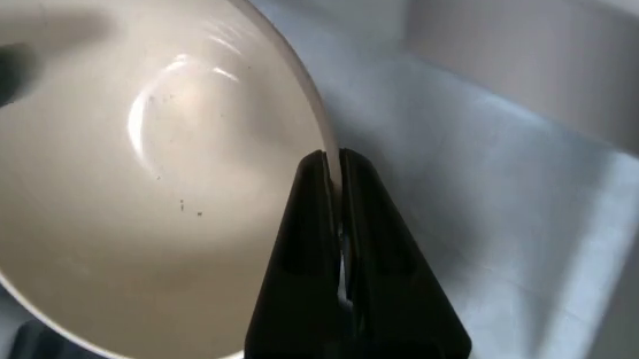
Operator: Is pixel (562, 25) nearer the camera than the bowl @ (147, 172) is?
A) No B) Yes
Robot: A)
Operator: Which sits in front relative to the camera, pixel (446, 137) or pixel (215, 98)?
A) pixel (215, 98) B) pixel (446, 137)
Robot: A)
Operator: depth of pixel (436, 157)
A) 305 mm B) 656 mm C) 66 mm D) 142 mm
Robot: B)
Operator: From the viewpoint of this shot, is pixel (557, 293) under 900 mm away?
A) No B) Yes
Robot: B)
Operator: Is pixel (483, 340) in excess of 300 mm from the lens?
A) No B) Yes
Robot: B)
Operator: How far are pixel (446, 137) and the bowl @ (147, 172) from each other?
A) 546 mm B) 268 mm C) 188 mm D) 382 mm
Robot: A)
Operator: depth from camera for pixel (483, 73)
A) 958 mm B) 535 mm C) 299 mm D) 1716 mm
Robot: B)
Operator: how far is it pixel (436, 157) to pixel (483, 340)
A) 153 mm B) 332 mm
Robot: B)
